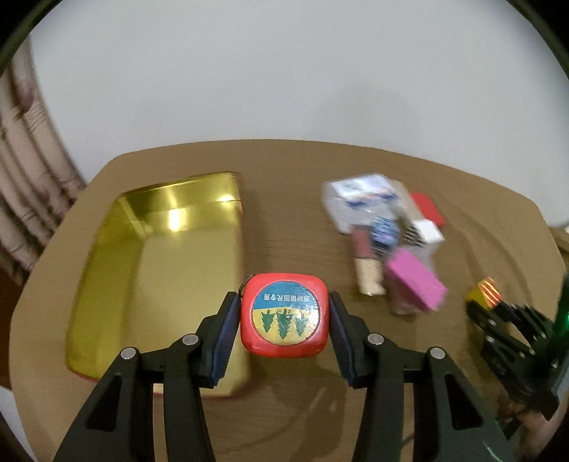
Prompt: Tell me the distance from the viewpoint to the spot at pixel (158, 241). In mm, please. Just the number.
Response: 247

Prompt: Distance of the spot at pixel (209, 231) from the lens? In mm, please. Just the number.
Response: 252

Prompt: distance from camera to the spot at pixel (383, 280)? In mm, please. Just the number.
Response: 191

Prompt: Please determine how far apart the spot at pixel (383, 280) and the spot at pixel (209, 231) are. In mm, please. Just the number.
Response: 200

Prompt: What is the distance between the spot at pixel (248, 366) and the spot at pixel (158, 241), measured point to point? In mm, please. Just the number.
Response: 186

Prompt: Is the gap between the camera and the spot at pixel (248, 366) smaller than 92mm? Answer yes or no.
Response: No.

